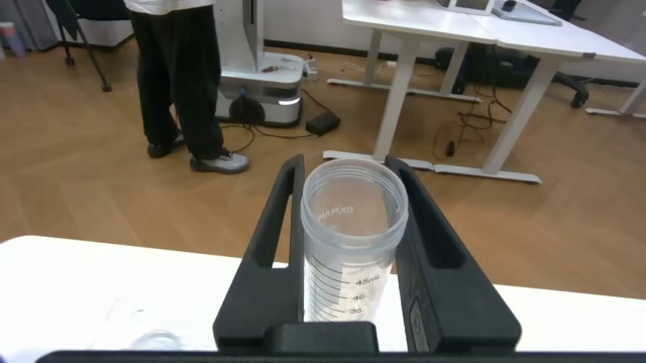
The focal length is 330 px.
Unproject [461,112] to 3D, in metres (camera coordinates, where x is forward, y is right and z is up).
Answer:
(2.312, 1.026, 0.486)

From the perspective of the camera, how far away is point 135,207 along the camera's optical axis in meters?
1.340

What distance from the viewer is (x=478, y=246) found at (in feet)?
4.496

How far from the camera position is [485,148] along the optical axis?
197.9 centimetres

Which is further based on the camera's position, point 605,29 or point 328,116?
point 605,29

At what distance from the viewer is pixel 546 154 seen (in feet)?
6.568

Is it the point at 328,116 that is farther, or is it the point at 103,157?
the point at 328,116

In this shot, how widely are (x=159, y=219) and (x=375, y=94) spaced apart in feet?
5.602

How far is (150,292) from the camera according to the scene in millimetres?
326

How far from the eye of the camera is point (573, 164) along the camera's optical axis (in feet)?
6.375

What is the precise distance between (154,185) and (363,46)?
231.5 centimetres

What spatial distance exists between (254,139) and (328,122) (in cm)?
43.9

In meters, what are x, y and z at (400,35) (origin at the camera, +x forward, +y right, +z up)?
(1.299, 0.330, 0.580)

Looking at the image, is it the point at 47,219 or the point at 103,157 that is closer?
the point at 47,219

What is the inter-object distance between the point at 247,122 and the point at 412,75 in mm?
1618

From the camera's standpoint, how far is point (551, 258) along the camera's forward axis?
1360 mm

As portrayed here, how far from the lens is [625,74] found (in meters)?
3.048

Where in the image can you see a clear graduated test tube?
(352, 247)
